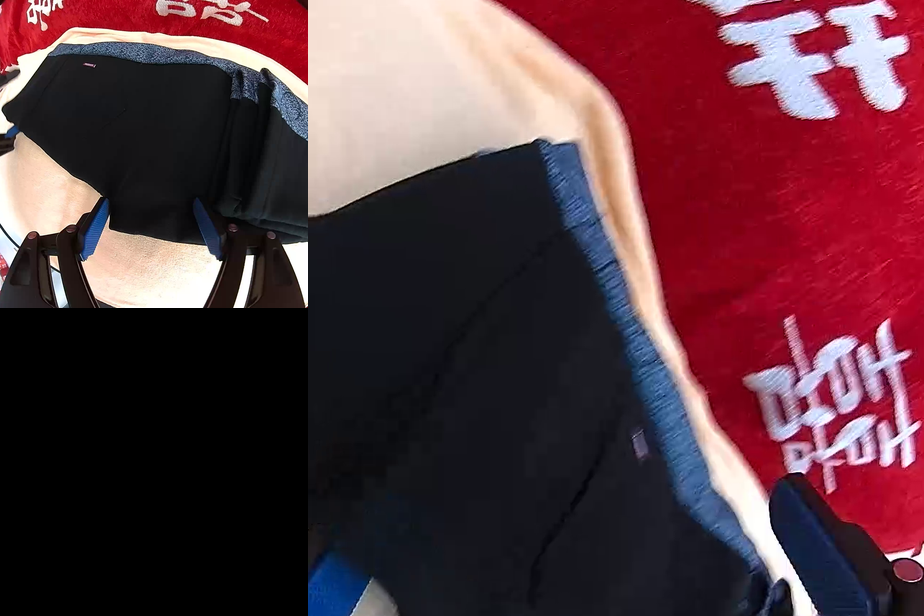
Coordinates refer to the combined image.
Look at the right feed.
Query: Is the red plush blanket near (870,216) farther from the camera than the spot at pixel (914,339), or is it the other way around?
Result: the spot at pixel (914,339)
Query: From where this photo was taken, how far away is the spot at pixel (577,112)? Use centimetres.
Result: 24.3 cm
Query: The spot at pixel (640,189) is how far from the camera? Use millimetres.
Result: 269 mm
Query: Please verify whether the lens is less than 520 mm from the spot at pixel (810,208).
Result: yes
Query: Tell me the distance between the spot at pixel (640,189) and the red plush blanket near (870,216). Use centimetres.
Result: 16.4 cm
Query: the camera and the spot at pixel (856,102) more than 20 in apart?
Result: no
